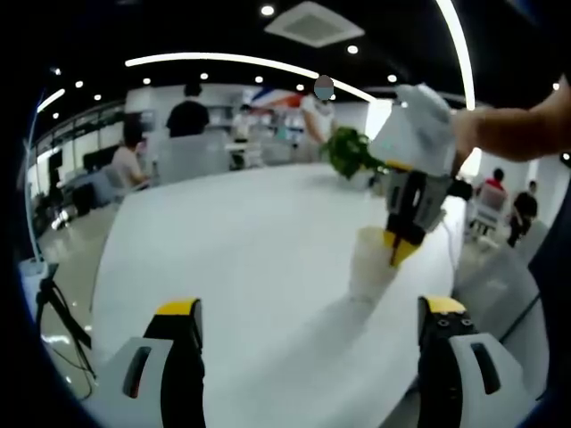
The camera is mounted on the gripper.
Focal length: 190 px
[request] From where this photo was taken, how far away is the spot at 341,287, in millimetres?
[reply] approx. 332 mm
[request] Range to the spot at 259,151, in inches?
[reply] approx. 101.3 in
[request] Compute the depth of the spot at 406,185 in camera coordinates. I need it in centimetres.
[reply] approx. 19.4 cm
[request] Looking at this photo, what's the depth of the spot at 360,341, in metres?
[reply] approx. 0.226 m
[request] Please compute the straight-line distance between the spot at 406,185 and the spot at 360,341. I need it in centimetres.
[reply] approx. 22.1 cm
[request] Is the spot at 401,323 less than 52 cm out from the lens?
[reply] yep
